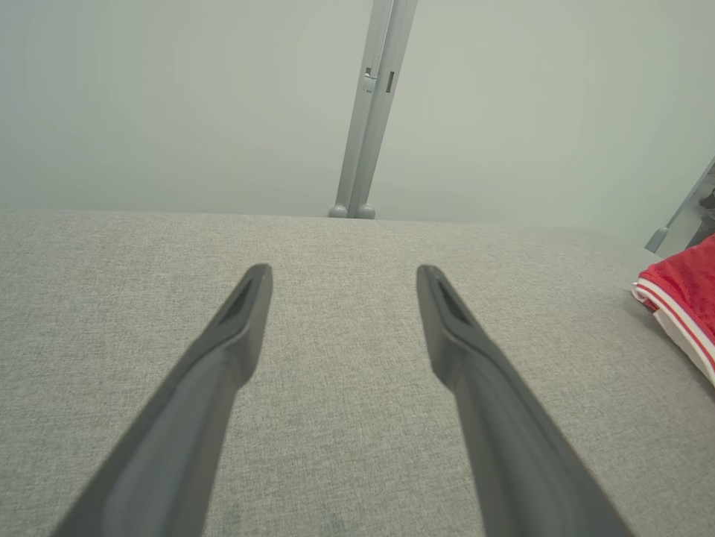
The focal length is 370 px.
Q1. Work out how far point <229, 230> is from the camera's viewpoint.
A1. 14.0 inches

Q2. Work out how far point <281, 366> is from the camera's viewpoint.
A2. 8.9 inches

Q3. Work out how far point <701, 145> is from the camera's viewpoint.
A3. 37.9 inches

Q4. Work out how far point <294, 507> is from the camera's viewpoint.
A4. 6.6 inches

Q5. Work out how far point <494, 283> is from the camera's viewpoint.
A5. 14.1 inches

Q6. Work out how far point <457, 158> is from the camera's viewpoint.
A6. 30.3 inches

